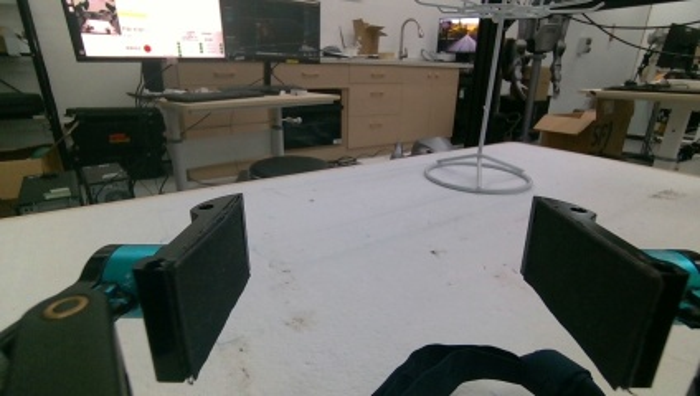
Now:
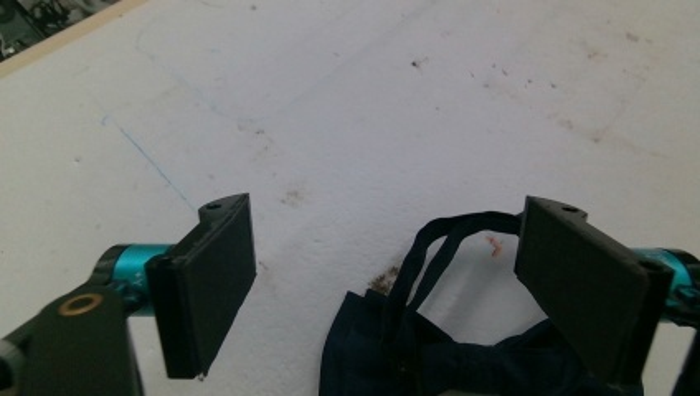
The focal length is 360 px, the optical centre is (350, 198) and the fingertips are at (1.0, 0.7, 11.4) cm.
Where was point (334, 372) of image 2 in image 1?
out of view
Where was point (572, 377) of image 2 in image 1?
out of view
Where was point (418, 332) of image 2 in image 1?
out of view
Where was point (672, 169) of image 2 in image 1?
out of view
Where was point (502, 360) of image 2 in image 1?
out of view
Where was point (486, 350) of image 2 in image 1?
out of view
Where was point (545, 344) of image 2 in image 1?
out of view
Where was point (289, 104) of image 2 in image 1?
[318, 258]
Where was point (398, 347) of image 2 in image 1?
out of view
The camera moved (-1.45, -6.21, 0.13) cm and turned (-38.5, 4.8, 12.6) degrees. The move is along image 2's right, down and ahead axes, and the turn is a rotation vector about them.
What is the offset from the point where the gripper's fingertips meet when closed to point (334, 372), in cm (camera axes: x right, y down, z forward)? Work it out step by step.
Same point in image 1: out of view, so can't triangulate
Estimated depth: about 14.5 cm
Right of the camera = (x - centre x) * depth / focal length = (334 - 350) * 14.5 / 360 = -0.6 cm
Down from the camera = (y - centre y) * depth / focal length = (372 - 198) * 14.5 / 360 = 7.0 cm
From the fingertips = (right, down, depth) - fingertips = (-0.6, 7.0, 14.5) - (1.0, 0.7, 11.4) = (-1.6, 6.3, 3.1) cm
Between the fingers? no
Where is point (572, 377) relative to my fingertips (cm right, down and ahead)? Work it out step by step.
Same point in image 1: out of view, so can't triangulate
Estimated depth: about 12.4 cm
Right of the camera = (x - centre x) * depth / focal length = (572 - 350) * 12.4 / 360 = 7.6 cm
Down from the camera = (y - centre y) * depth / focal length = (377 - 198) * 12.4 / 360 = 6.2 cm
From the fingertips = (right, down, depth) - fingertips = (7.6, 6.2, 12.4) - (1.0, 0.7, 11.4) = (6.6, 5.5, 1.0) cm
Between the fingers? no
